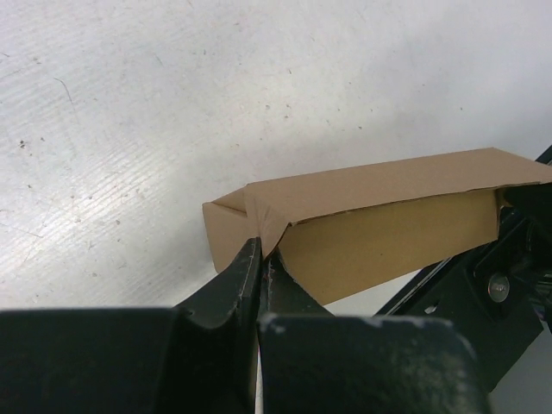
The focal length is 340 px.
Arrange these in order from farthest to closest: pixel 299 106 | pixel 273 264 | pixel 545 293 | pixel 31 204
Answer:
1. pixel 545 293
2. pixel 299 106
3. pixel 31 204
4. pixel 273 264

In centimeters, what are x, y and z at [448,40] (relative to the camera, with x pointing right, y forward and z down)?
(18.0, 34.5, -17.5)

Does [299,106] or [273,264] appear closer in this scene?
[273,264]

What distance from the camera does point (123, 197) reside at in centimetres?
24.3

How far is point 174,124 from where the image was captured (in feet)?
0.839

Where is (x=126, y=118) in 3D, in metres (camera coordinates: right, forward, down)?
(-0.107, 0.245, -0.067)

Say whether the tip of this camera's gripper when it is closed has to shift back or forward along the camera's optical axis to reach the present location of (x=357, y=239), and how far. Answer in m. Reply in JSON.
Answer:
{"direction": "forward", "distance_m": 0.048}

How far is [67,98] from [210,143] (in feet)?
0.336

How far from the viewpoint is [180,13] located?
0.259 m

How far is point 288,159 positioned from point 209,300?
0.214 m

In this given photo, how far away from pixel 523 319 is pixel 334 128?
298 millimetres

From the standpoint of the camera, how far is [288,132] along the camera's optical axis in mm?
285

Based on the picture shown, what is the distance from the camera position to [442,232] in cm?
22.3

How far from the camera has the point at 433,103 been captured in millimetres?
336

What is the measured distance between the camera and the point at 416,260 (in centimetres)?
21.6

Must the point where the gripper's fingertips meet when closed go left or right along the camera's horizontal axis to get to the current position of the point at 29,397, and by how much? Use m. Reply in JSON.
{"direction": "left", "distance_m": 0.016}

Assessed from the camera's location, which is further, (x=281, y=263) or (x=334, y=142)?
(x=334, y=142)

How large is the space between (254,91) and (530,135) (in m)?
0.326

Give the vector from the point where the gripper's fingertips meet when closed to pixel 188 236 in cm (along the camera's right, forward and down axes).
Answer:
(-6.0, 10.7, 0.2)

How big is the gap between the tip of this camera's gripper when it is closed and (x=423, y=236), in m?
0.121

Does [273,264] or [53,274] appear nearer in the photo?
[273,264]

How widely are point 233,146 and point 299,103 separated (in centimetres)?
7.0

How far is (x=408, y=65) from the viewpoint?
1.075ft

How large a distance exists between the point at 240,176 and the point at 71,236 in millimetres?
128

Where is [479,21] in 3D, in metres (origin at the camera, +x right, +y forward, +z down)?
(0.220, 0.360, -0.204)

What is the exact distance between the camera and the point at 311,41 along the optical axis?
0.968 ft

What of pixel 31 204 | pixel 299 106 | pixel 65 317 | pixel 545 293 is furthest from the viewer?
pixel 545 293
